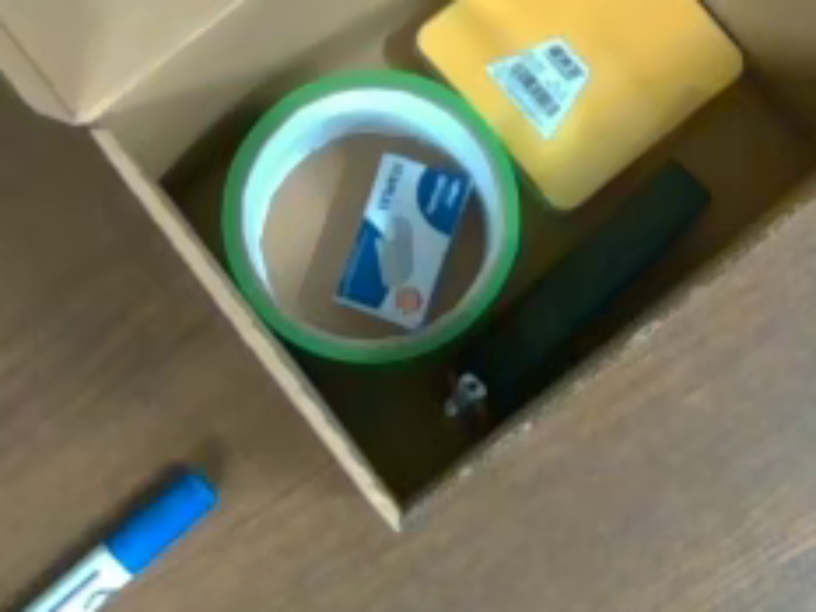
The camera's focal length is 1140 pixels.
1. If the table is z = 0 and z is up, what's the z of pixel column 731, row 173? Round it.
0 inches
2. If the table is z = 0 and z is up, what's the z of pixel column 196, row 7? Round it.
4 inches
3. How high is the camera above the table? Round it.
15 inches
